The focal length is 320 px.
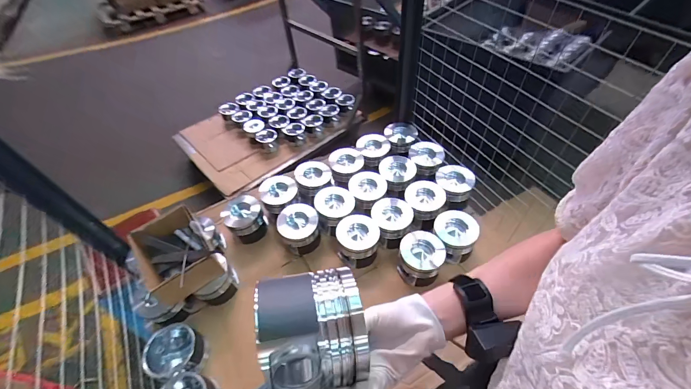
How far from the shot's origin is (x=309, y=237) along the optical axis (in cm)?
89.5

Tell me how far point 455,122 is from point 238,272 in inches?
30.05

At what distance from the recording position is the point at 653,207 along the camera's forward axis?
211 mm

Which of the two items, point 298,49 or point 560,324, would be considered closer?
point 560,324

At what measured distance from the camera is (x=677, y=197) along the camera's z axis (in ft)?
0.65

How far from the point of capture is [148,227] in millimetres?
805

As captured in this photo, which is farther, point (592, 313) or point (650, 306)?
point (592, 313)

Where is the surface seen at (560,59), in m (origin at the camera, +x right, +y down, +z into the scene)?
(0.388, -0.243, 0.580)

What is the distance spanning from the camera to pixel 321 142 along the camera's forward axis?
6.294 ft

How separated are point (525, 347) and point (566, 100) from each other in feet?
1.79

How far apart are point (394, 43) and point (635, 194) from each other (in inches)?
82.03

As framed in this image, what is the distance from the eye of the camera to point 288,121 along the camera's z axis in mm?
1945

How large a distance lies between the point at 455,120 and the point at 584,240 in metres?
0.75

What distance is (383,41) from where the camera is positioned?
210.2 centimetres

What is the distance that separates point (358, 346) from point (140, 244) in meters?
0.70

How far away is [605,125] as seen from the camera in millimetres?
576

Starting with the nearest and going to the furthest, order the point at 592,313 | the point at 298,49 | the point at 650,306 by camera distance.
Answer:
1. the point at 650,306
2. the point at 592,313
3. the point at 298,49

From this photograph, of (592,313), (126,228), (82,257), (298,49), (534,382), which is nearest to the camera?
(592,313)

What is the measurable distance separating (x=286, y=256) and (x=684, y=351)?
84.4 cm

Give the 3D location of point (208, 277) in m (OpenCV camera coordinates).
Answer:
(-0.349, 0.212, 0.817)

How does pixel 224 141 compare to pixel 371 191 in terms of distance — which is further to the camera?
pixel 224 141

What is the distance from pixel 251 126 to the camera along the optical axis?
191.3cm

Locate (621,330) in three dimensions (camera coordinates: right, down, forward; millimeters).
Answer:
(174, 86, 202)
